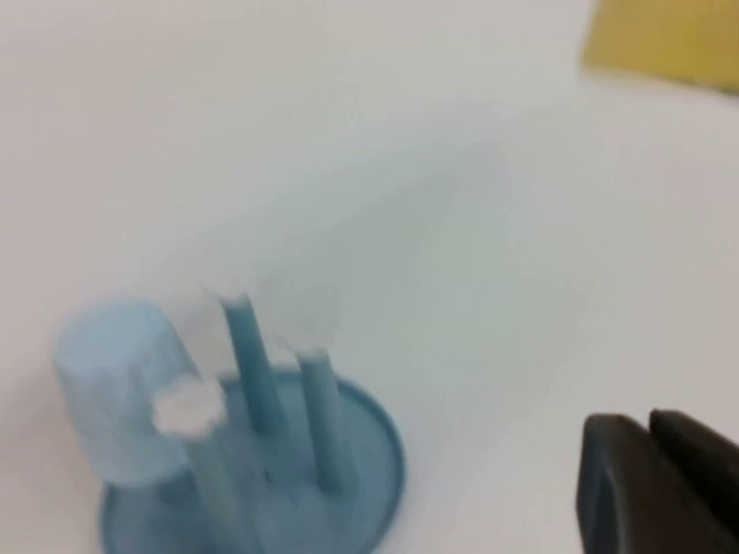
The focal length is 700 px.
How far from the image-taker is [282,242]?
630 millimetres

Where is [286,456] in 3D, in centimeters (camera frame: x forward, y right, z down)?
(45.6, -5.5, 11.2)

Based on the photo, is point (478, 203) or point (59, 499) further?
point (478, 203)

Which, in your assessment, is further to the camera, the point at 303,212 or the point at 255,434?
the point at 303,212

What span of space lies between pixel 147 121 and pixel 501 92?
0.398 metres

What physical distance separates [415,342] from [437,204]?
0.197 metres

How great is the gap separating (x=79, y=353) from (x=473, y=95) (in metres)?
0.523

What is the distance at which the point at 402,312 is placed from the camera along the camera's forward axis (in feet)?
1.843

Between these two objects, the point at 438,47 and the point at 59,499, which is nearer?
the point at 59,499

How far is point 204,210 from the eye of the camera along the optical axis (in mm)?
617

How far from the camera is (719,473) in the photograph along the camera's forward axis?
0.093 m

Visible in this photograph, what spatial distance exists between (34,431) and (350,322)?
24.9cm

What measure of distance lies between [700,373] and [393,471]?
8.82 inches

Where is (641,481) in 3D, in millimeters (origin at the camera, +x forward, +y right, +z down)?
(89, 34, 25)

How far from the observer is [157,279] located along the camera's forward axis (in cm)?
59.2

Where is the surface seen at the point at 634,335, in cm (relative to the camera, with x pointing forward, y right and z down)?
(52.2, 19.3, 3.8)

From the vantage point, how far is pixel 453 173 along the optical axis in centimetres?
73.1

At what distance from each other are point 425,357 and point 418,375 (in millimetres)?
21

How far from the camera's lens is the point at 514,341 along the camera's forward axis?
527 millimetres

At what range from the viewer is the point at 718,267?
580mm

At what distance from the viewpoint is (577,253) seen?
1.996 feet
